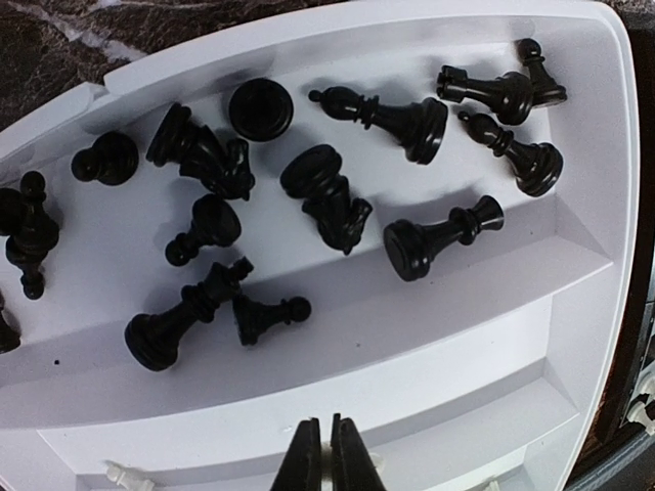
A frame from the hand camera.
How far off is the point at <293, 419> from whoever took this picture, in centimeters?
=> 13.2 cm
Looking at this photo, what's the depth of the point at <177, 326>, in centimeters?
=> 10.1 cm
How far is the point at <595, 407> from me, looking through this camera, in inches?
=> 4.4 in
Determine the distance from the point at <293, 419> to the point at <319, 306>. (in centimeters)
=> 5.5 cm
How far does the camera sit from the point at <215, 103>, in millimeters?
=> 89 mm
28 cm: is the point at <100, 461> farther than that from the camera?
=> no
